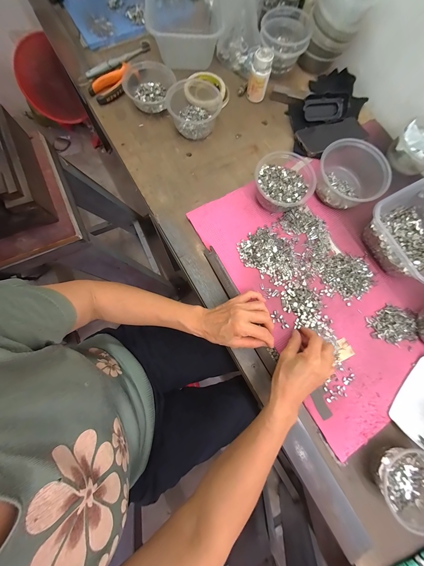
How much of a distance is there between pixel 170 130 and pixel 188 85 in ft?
0.39

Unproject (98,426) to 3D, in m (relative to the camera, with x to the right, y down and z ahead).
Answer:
(-0.146, 0.185, 0.272)

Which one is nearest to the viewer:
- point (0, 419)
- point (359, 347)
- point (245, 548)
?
point (0, 419)

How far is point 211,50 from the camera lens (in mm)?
487

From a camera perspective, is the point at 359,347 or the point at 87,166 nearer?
the point at 359,347

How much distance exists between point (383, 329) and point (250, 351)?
25.6cm

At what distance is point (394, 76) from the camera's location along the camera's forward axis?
494mm

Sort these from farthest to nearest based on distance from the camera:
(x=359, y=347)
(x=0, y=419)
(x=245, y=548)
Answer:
(x=245, y=548)
(x=359, y=347)
(x=0, y=419)

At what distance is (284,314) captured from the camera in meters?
0.40

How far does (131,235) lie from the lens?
117.8 cm

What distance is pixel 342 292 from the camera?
1.363ft

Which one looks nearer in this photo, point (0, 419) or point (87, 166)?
point (0, 419)

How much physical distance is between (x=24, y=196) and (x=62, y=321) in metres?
0.28

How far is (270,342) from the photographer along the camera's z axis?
34.8cm

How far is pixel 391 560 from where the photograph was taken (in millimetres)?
340

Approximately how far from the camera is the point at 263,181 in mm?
401

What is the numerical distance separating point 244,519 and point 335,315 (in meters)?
0.34

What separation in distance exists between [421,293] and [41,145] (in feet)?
2.97

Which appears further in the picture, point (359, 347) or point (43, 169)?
point (43, 169)

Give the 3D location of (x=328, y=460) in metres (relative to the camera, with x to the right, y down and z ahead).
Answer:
(0.198, 0.301, 0.358)

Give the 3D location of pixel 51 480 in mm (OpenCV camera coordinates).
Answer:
(-146, 178, 191)

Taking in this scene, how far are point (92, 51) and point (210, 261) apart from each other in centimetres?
62.0

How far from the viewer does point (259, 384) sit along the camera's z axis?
0.39 meters
